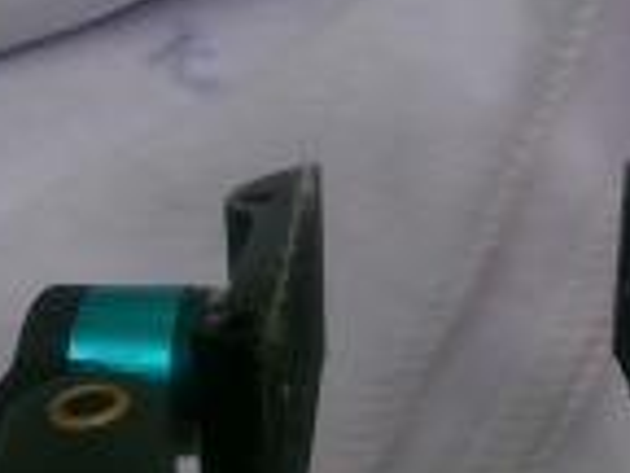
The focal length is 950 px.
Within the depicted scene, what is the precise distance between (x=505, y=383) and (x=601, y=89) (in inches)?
2.19

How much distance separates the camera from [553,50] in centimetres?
16.4

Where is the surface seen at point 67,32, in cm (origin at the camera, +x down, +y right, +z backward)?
(-4.3, -5.1, -20.2)

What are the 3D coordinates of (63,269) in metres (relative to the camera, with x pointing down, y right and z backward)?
(0.006, -0.043, -0.169)

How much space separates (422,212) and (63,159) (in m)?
0.07

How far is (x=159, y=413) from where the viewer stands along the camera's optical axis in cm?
6.9

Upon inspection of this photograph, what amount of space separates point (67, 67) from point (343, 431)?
101 millimetres

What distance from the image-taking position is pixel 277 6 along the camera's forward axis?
0.637 ft

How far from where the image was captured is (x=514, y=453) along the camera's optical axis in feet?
0.47

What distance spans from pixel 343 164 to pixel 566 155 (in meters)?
0.04

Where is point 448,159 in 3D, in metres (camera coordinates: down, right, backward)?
(-0.013, 0.022, -0.158)

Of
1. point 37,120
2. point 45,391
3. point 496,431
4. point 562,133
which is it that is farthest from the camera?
point 37,120

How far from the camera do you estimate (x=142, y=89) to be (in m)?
0.19

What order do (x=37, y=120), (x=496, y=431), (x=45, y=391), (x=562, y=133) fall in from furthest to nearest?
(x=37, y=120)
(x=562, y=133)
(x=496, y=431)
(x=45, y=391)

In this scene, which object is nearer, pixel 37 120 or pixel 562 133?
pixel 562 133

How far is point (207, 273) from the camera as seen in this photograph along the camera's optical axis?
0.17 m

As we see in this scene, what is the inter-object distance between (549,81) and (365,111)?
3.2cm

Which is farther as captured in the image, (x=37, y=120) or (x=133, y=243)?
(x=37, y=120)

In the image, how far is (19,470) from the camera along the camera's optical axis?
0.06 metres

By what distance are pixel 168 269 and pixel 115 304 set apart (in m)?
0.09

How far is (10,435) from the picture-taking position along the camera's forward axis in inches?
2.63

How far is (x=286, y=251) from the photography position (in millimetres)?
84

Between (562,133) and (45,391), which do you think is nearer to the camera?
(45,391)
